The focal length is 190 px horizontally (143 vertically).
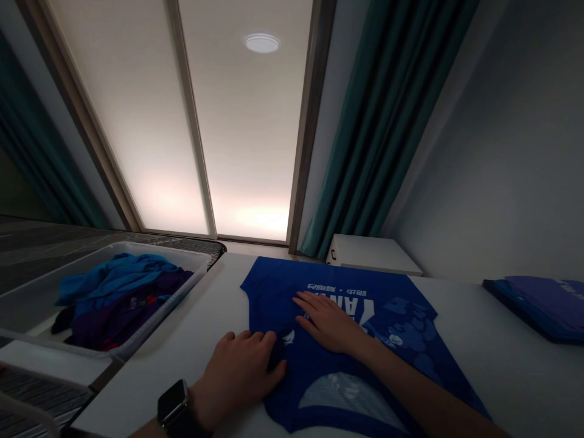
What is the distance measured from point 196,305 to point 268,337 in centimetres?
19.6

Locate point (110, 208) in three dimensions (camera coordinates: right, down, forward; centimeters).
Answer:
(-189.3, -14.1, 184.6)

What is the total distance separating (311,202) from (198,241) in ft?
2.756

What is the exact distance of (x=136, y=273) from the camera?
0.473 metres

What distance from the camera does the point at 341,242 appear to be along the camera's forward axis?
1327mm

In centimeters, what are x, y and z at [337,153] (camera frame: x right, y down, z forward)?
(25.9, -50.0, 114.0)

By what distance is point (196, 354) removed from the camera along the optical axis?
0.995 ft

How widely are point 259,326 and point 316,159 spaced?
121.5 cm

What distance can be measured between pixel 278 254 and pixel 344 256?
0.798 m

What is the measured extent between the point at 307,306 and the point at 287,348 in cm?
10.1

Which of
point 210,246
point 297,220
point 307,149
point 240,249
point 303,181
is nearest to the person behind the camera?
point 210,246

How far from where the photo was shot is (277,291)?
46.7cm

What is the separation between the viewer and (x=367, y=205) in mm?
1312

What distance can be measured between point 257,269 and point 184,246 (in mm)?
631

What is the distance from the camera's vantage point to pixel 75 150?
144.6cm

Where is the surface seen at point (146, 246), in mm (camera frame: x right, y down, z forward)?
(-426, 107, 523)

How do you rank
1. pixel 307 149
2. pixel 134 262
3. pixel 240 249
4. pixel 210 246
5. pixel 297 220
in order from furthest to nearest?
pixel 240 249 → pixel 297 220 → pixel 307 149 → pixel 210 246 → pixel 134 262

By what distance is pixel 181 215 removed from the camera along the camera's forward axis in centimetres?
190.6

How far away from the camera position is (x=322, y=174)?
125.7 centimetres

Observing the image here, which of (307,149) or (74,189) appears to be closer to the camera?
(307,149)

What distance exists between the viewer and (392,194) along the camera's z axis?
4.230 feet

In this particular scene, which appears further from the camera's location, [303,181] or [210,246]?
[303,181]

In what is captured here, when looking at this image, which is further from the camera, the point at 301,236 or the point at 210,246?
the point at 301,236
